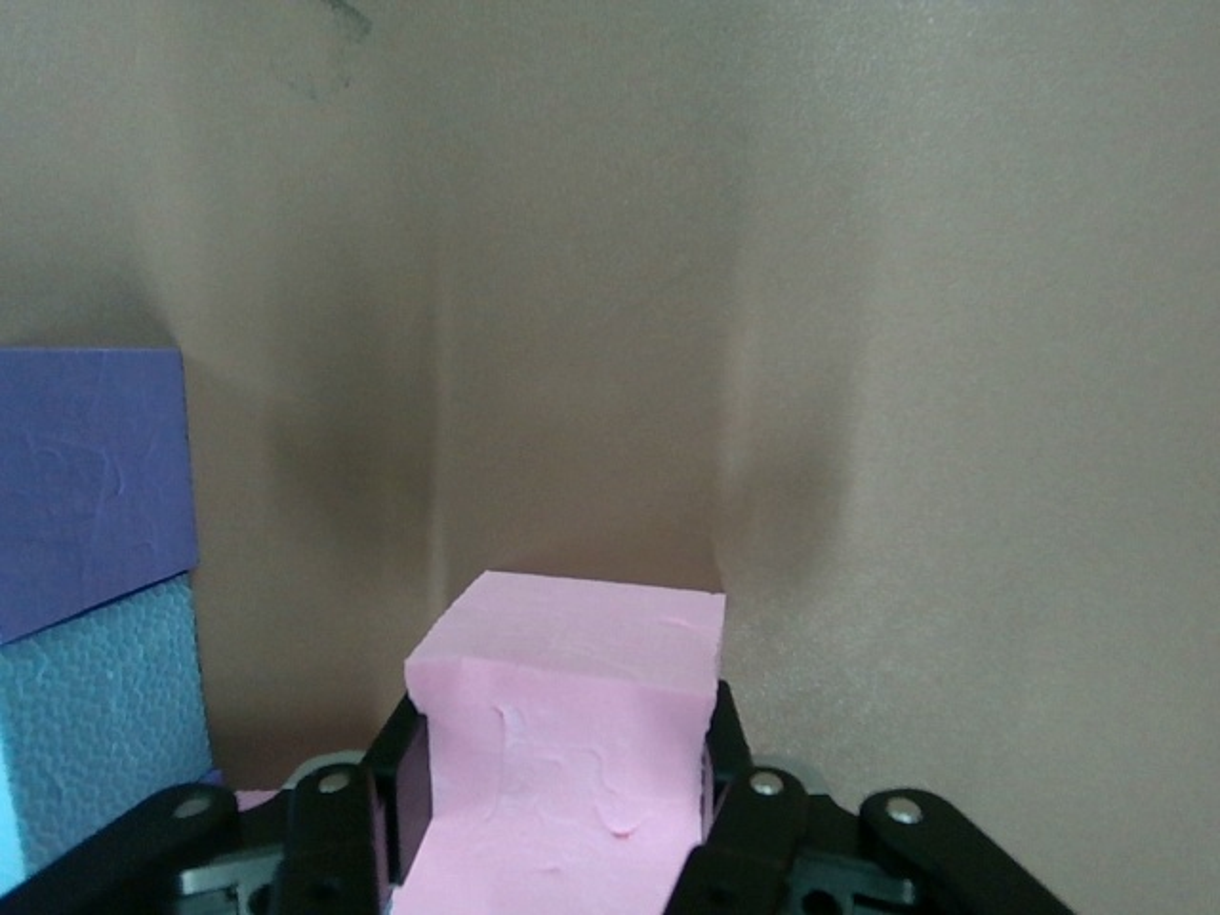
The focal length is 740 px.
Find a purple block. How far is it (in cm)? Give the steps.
Location: (96, 458)
Edges: (99, 351), (99, 603)
Size in pixels = 603 − 351 = 252 px
Real size ≈ 5.9 cm
Depth = focal length × real size / size in pixels = 740 × 5.9 / 252 = 17.3 cm
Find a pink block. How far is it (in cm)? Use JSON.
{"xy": [565, 694], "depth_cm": 13.5}
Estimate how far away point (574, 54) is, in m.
0.173
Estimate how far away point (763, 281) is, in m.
0.174
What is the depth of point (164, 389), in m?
0.192
